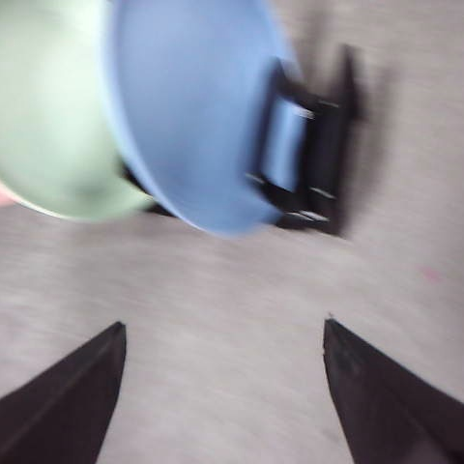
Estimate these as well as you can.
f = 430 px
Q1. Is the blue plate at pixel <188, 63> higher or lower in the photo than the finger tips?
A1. In the photo, the blue plate at pixel <188, 63> appears higher than the finger tips.

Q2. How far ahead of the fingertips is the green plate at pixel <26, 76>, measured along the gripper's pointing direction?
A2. Around 0.282 m to go.

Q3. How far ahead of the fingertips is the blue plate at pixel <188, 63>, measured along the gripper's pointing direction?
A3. Around 0.220 m to go.

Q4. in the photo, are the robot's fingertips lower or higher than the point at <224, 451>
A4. In the photo, the robot's fingertips appear higher than the point at <224, 451>.

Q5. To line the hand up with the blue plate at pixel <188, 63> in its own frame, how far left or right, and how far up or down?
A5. The gripper should go 0.024 m left and 0.071 m up.

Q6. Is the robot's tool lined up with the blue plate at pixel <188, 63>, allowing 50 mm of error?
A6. No.

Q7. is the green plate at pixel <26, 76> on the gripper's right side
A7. No.

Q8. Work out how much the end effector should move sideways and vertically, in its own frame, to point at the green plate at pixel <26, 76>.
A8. Go 0.163 m left and 0.060 m up.

